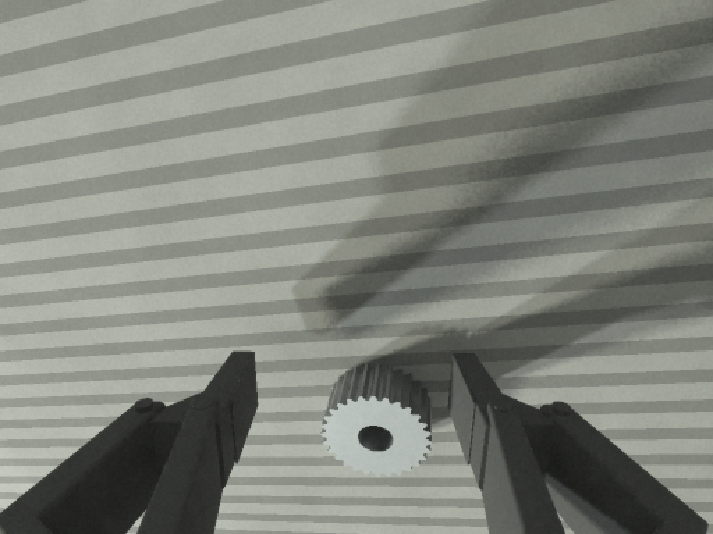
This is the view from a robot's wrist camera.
From the wrist camera, does the gear @ x=385, y=408 show up left or right of the gripper?
a. right
b. left
Answer:
a.
Along the tool's pointing axis, how far past the tip is pixel x=227, y=277? A rough figure will do.
Answer:
12 mm
how much left or right till im lined up with pixel x=181, y=225
a. right 57 mm
b. left 57 mm
Answer:
b.
Can you tell me the distance from the gripper's fingers to pixel x=123, y=264?
a. 367 mm
b. 91 mm
c. 182 mm
d. 45 mm
Answer:
b.
pointing line of jaws within 20 mm of pixel x=227, y=277
a. No
b. Yes
Answer:
a.
Along the approach direction, how far must the gripper still advance to reach pixel x=181, y=225? A rough figure will do.
Answer:
12 mm
